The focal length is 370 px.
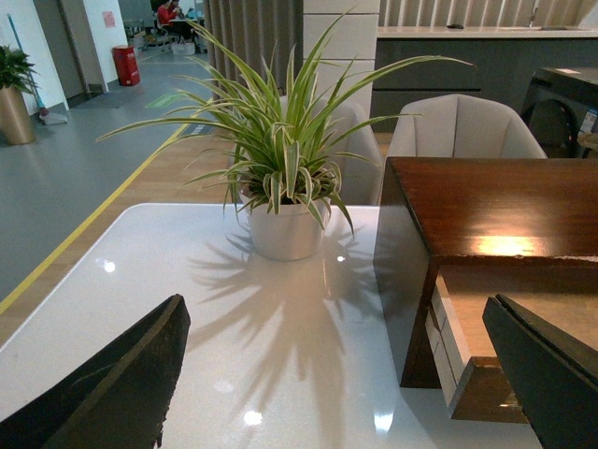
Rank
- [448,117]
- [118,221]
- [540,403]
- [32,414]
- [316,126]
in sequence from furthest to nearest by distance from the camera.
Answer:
[448,117] > [118,221] > [316,126] > [540,403] > [32,414]

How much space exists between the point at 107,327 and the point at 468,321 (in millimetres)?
499

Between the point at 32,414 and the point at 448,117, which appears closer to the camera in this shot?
the point at 32,414

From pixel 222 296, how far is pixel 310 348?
178 millimetres

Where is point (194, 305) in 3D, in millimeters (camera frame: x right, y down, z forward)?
(-167, 121, 599)

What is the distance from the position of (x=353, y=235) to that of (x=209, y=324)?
1.157ft

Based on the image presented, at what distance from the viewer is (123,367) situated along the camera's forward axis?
71mm

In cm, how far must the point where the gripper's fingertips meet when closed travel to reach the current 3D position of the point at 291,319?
48.7

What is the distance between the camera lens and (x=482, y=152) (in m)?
1.128

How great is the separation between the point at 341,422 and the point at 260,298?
0.793 feet

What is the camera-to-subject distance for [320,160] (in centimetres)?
62.1

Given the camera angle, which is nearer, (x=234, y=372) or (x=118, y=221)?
(x=234, y=372)

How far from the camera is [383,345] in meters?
0.527

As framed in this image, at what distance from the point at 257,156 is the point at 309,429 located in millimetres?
404

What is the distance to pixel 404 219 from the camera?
1.500 feet

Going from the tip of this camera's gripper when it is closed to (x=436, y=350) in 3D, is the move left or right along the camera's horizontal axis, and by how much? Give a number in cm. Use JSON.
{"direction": "right", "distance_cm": 12.6}

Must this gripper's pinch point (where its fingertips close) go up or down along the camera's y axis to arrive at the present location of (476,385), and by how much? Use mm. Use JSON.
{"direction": "down", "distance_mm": 101}

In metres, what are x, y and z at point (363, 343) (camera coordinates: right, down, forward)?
(0.093, 0.162, 0.531)

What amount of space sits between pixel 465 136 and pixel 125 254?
3.268 ft

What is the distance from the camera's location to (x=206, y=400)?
455 millimetres

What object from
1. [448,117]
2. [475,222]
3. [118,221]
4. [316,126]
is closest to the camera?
[475,222]

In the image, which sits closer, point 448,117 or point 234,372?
point 234,372

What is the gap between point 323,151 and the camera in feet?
2.151

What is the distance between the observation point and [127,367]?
0.234 ft

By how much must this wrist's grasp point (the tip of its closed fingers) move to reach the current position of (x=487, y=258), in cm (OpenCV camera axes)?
(17.0, 0.6, 25.0)

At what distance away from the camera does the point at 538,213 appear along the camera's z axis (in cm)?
41.9

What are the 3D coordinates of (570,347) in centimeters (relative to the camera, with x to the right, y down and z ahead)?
(5.6, 2.4, 7.6)
